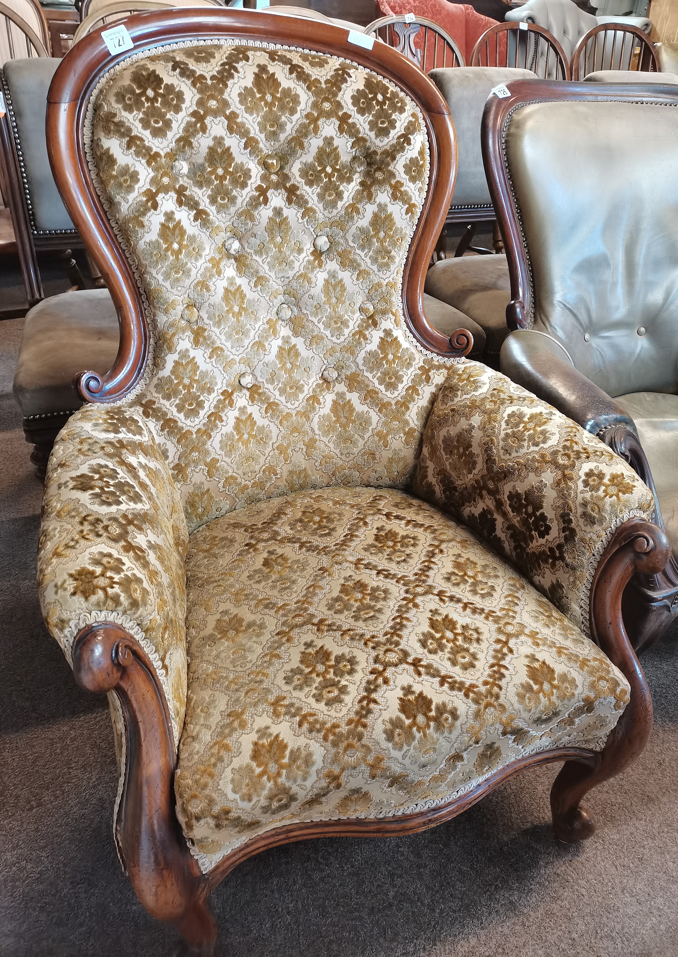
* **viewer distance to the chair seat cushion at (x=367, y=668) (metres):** 1.14
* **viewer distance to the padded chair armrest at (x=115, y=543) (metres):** 1.08
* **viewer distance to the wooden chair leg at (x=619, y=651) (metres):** 1.24
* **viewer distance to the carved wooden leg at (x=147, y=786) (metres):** 1.04
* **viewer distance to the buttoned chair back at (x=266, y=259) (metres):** 1.43
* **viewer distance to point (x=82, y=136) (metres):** 1.27
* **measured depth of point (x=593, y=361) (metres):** 1.89
